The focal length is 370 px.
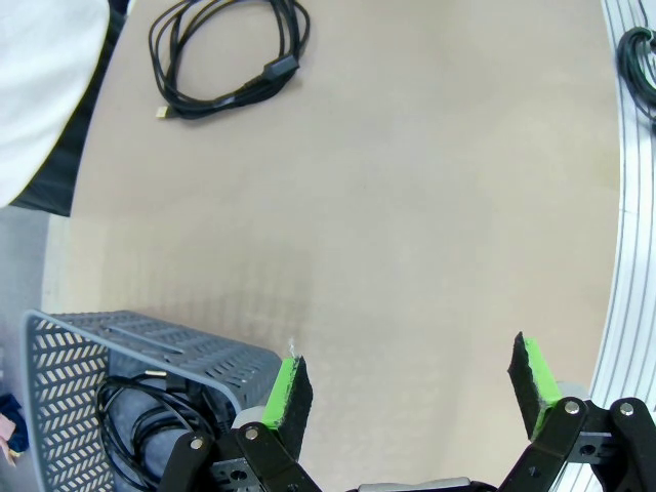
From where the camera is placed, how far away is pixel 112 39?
38.0 cm

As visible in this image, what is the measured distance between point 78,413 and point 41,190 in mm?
291

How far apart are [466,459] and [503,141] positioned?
29.8 centimetres

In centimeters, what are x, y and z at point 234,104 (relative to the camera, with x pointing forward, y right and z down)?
(33.3, -9.2, -14.4)

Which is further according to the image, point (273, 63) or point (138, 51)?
point (138, 51)

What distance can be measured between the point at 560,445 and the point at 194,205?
1.147ft

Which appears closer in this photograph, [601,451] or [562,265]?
[601,451]

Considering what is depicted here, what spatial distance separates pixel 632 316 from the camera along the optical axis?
0.901 ft

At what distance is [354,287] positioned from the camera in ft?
1.052

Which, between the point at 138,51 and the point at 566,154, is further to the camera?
the point at 138,51

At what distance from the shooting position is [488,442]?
0.966ft

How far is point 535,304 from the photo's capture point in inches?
11.56

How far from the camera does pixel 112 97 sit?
14.74 inches

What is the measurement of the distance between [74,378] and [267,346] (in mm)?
209

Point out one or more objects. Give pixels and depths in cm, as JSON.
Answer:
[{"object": "aluminium rail", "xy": [627, 204], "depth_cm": 27.9}]

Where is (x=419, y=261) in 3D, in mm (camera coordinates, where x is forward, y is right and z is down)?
(312, 78, 8)

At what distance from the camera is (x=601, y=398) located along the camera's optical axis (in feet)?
0.910

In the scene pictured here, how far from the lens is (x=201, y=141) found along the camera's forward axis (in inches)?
13.78
